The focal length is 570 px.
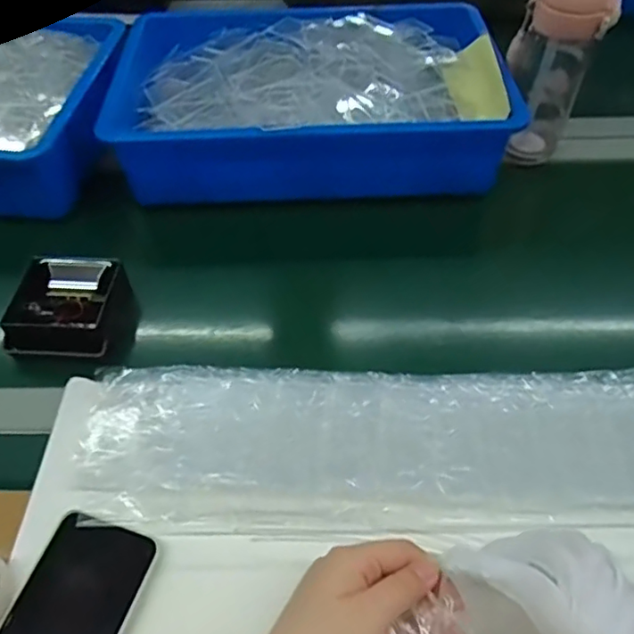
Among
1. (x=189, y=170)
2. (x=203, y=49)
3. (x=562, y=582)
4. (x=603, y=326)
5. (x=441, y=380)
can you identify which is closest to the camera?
(x=562, y=582)

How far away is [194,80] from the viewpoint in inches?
25.95

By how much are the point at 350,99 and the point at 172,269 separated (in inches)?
10.82

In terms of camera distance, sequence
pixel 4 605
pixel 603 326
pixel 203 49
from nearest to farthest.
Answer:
pixel 4 605
pixel 203 49
pixel 603 326

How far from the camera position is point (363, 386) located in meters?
0.442

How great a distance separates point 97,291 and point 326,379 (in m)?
0.229

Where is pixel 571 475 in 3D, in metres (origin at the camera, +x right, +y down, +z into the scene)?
(0.180, 0.113, 0.406)

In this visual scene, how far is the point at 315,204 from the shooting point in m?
0.664

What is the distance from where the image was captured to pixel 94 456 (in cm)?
41.1

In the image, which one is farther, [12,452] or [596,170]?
[596,170]

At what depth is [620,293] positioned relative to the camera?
81.4cm

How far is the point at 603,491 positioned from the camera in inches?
15.72

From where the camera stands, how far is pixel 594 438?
417 mm

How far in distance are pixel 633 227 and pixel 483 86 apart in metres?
0.276

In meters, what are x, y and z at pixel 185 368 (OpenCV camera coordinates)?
(-0.107, 0.042, 0.461)

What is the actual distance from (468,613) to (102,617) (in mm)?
223

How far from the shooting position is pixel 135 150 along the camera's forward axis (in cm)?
56.5

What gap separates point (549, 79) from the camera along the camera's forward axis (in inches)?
25.09

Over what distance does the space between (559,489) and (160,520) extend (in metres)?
0.278

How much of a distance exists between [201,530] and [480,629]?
184mm

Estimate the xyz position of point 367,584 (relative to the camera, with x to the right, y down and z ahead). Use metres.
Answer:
(0.028, 0.149, 0.316)

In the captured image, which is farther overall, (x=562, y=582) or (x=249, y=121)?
(x=249, y=121)

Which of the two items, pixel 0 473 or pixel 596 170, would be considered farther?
pixel 596 170
